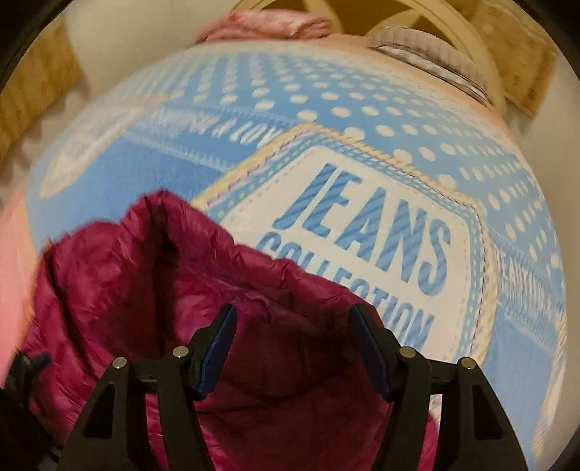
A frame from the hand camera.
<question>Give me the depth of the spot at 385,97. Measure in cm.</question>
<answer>Approx. 35.2cm.</answer>
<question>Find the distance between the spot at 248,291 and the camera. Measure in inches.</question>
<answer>Approx. 5.6in.</answer>
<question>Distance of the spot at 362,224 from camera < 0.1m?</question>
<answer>No.</answer>
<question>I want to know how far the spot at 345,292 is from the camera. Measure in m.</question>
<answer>Approx. 0.120m.</answer>
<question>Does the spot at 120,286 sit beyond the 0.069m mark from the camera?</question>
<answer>Yes.</answer>
